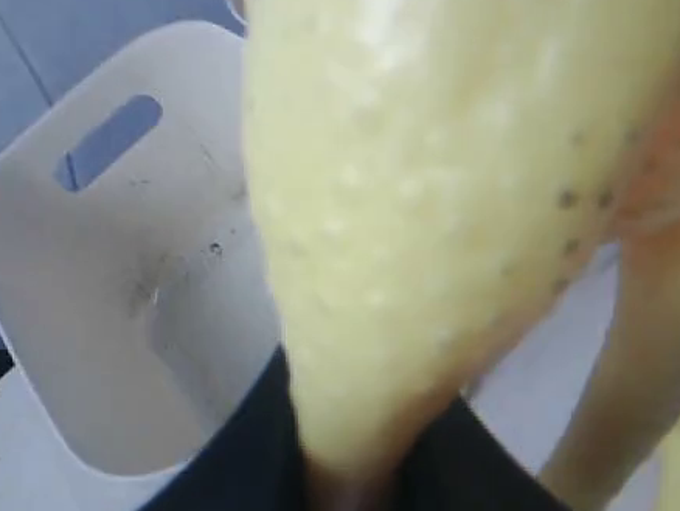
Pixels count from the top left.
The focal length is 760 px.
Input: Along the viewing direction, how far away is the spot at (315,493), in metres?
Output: 0.098 metres
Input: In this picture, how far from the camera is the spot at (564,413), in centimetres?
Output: 38.1 centimetres
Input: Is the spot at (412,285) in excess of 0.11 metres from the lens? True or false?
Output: false
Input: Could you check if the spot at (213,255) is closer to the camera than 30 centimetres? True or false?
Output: false
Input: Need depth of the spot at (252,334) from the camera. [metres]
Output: 0.479 metres
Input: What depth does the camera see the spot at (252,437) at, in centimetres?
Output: 8.8 centimetres
